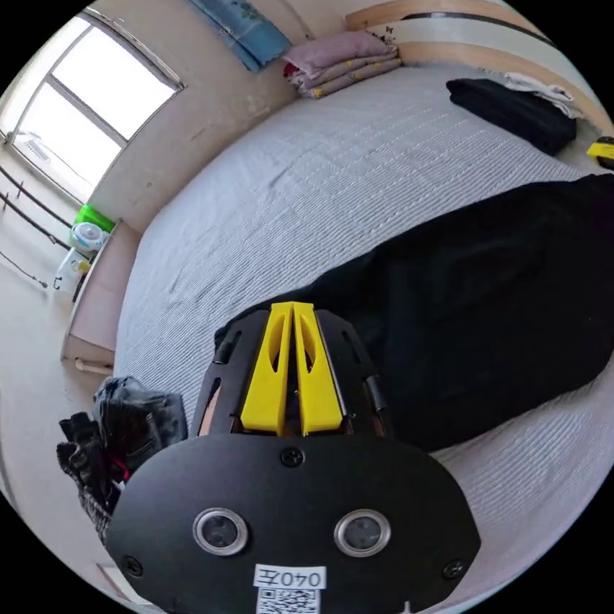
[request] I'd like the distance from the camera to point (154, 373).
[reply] about 0.529 metres
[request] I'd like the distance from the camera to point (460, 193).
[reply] about 0.303 metres
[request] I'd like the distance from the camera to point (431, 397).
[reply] about 0.219 metres
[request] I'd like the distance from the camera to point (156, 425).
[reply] about 0.341 metres
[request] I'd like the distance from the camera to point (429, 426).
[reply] about 0.207 metres
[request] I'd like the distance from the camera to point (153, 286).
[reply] about 0.782 metres
